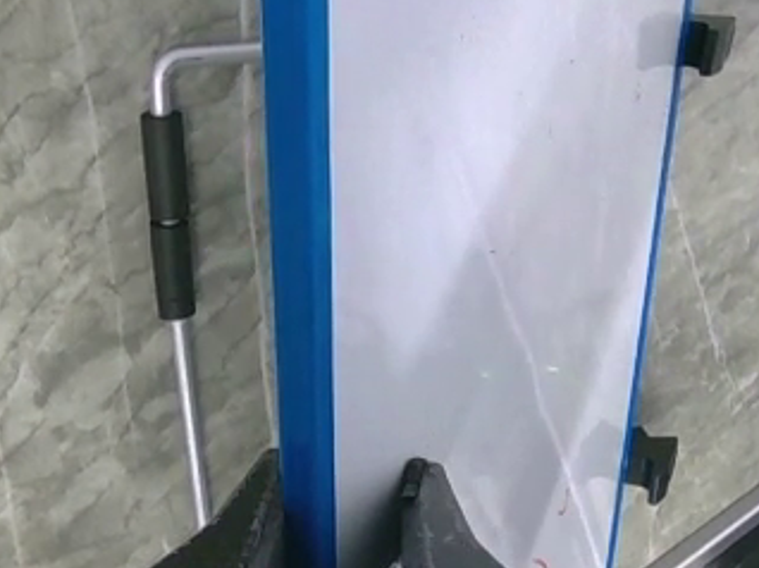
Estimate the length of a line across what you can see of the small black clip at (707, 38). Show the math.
True size ≈ 1.7 cm
Edges: (707, 15), (707, 75)
Apparent size = 75 - 15 = 60 px
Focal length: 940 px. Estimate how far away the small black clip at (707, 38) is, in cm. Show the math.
Depth = focal length * true size / apparent size = 940 * 1.7 / 60 = 26.6 cm
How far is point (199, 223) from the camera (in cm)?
25.3
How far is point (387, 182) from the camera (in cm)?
12.6
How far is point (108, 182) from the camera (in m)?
0.237
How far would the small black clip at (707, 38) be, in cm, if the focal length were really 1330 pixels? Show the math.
Depth = focal length * true size / apparent size = 1330 * 1.7 / 60 = 37.7 cm
